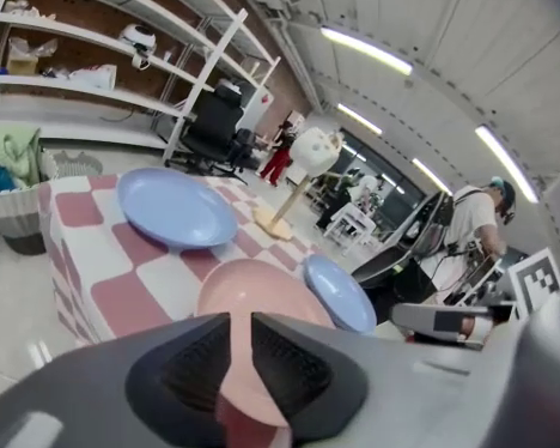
[INFO] depth of the pink plate at (x=260, y=289): 0.30 meters
[INFO] 3D dist the pink plate at (x=260, y=289) to the point at (x=140, y=131): 2.47 meters
[INFO] camera range to the point at (x=333, y=97): 4.39 meters
[INFO] depth at the point at (x=251, y=174): 3.71 meters
[INFO] the point at (x=257, y=242) z distance from camera: 0.43 meters
[INFO] distance the point at (x=333, y=97) to the point at (x=251, y=174): 3.27 meters
[INFO] the point at (x=235, y=135) depth estimate: 2.31 meters
